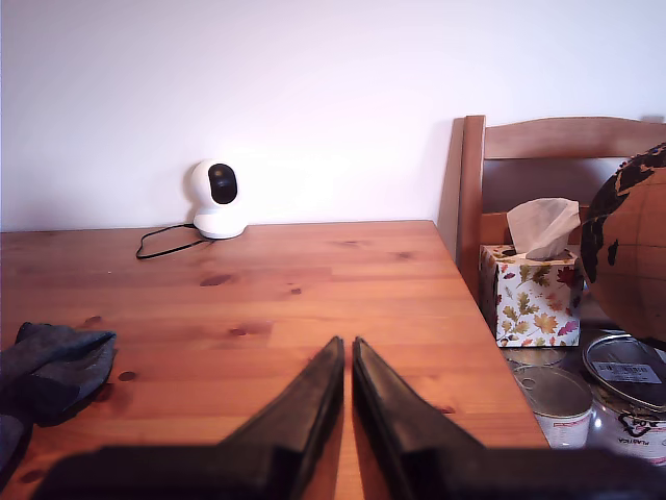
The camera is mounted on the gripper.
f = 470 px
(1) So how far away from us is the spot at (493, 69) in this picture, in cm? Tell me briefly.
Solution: Roughly 72.5 centimeters.
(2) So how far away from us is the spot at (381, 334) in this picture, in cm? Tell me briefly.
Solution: Roughly 49.3 centimeters.
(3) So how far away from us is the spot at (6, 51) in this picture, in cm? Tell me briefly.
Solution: Roughly 67.4 centimeters.
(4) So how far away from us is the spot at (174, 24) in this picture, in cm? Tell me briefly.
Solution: Roughly 67.6 centimeters.
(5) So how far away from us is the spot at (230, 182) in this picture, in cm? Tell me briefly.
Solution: Roughly 75.2 centimeters.
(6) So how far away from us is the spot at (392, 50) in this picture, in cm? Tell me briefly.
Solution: Roughly 70.7 centimeters.
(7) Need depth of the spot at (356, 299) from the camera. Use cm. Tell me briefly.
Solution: 56.8 centimeters from the camera.
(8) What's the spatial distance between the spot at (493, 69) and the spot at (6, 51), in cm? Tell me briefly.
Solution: Close to 71.1 centimeters.
